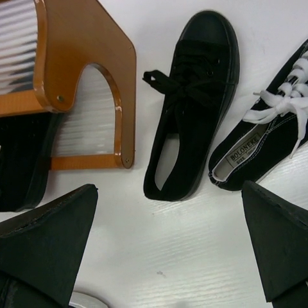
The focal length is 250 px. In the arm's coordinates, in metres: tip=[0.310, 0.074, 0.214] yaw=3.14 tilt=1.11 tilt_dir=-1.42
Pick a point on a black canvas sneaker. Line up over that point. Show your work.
Black canvas sneaker: at (292, 109)
Spot straight below the gripper: (219, 200)
Offset right in the image: about 0.085 m
Offset up in the image: about 0.076 m
Image right, in the arm's axes = (cos(yaw), sin(yaw)) = (cos(3.14), sin(3.14)) = (-1.000, 0.002)
Image up, in the arm's axes = (-sin(yaw), cos(yaw)) = (-0.002, -1.000)
Move = offset right * image right + offset up * image up = 0.085 * (-1.000, 0.002) + 0.076 * (-0.002, -1.000) = (-0.085, -0.076) m
Target = tip + move = (0.310, 0.074) + (-0.085, -0.076) = (0.225, -0.002) m
Length of the move = sqrt((-0.085)^2 + (-0.076)^2) = 0.114 m
Already lined up (within 0.02 m)? 0.114 >= 0.02, so no
